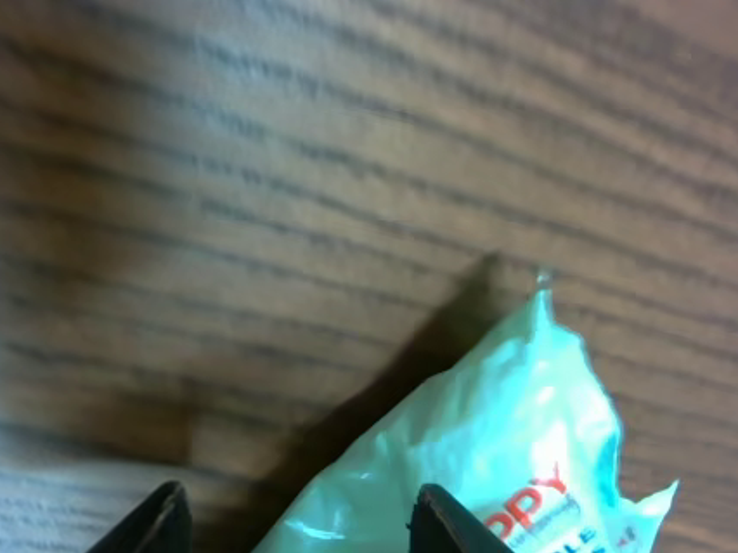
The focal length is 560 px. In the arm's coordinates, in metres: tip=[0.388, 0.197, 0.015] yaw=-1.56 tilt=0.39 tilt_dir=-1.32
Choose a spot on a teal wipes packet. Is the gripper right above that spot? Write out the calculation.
Teal wipes packet: at (504, 430)
Spot straight below the gripper: (262, 453)
Offset right in the picture ~ 0.042 m
Offset up in the picture ~ 0.008 m
Picture right, in the arm's axes = (cos(yaw), sin(yaw)) = (cos(-1.56), sin(-1.56)) = (0.011, -1.000)
Picture up, in the arm's axes = (-sin(yaw), cos(yaw)) = (1.000, 0.011)
Move = offset right * picture right + offset up * picture up = 0.042 * (0.011, -1.000) + 0.008 * (1.000, 0.011) = (0.008, -0.042) m
New position = tip + move = (0.388, 0.197) + (0.008, -0.042) = (0.396, 0.155) m
Distance to move = sqrt(0.008**2 + (-0.042)**2) = 0.043 m
Lined up (within 0.02 m)? 0.043 >= 0.02, so no
